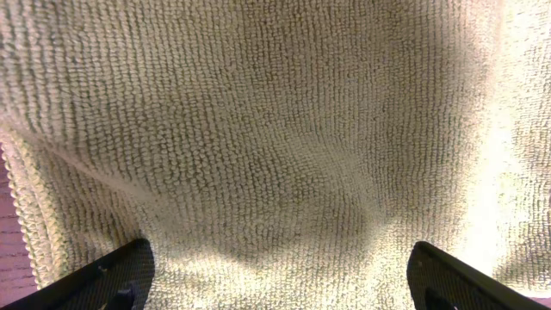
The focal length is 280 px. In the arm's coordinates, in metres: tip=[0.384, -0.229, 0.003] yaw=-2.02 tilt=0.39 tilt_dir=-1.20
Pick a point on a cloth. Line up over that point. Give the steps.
Cloth: pixel (286, 136)
Spot straight below the gripper: (268, 243)
Error right in the image ≈ 0.005 m
Error up in the image ≈ 0.039 m
Image right, in the arm's axes = (cos(yaw), sin(yaw)) = (cos(-2.02), sin(-2.02)) = (-0.434, -0.901)
Image up, in the arm's axes = (-sin(yaw), cos(yaw)) = (0.901, -0.434)
Move = error right × image right + error up × image up = 0.005 × (-0.434, -0.901) + 0.039 × (0.901, -0.434) = (0.033, -0.021) m
Target = tip + move = (0.384, -0.229) + (0.033, -0.021) = (0.417, -0.250) m
Length of the move = √(0.033² + (-0.021)²) = 0.039 m
Lined up before moving (within 0.02 m)? 0.039 ≥ 0.02, so no
